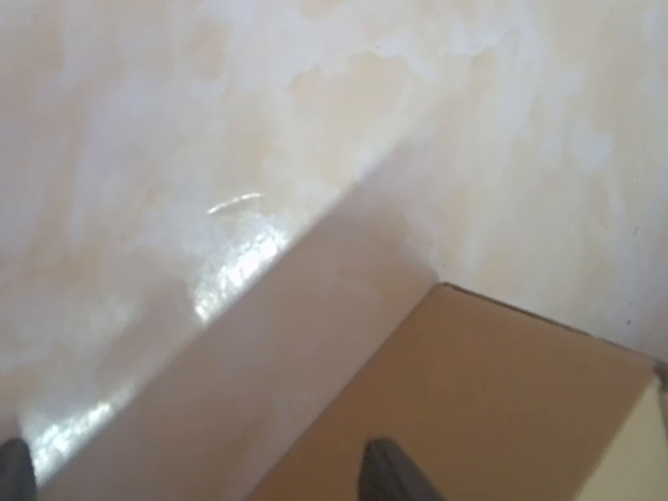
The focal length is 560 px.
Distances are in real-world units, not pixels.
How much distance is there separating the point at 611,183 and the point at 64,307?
0.609ft

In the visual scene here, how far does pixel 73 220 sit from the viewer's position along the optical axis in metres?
0.090

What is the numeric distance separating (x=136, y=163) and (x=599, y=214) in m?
0.169

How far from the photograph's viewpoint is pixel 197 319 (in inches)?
4.47

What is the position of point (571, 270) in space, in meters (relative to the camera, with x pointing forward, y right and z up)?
(0.210, 0.073, -0.004)

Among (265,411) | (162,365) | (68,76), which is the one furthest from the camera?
(265,411)

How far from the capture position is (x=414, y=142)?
0.473ft

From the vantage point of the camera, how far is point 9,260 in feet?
0.276

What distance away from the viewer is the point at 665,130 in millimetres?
233

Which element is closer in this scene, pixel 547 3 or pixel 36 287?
pixel 36 287

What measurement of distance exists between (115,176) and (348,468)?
80mm

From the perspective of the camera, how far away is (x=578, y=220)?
206 mm

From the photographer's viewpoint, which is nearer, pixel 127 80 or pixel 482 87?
pixel 127 80

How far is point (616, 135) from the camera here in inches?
8.25

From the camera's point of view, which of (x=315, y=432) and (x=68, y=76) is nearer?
(x=68, y=76)

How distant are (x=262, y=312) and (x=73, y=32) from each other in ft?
0.222

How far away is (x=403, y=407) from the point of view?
0.142 metres

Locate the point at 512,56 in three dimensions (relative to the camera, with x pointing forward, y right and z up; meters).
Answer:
(0.162, 0.046, 0.050)

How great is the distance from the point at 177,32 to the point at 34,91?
0.091 ft

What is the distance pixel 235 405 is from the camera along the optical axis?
126 millimetres

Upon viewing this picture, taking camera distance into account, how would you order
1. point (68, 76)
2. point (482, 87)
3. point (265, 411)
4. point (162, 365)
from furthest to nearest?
point (482, 87), point (265, 411), point (162, 365), point (68, 76)

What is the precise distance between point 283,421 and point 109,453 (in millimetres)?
43

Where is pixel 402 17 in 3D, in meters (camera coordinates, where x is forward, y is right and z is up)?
(0.131, 0.015, 0.050)
